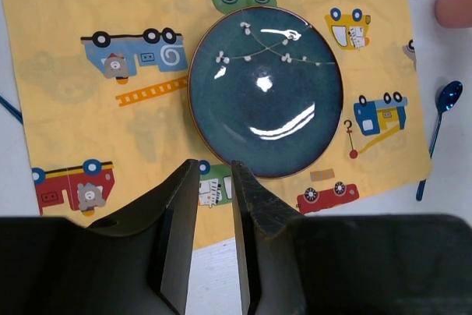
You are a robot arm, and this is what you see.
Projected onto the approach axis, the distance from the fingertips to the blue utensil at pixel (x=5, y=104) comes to 0.13 meters.
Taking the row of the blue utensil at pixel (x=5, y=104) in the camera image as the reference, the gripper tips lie below it.
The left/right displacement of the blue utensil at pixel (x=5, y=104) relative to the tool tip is 0.22 meters left.
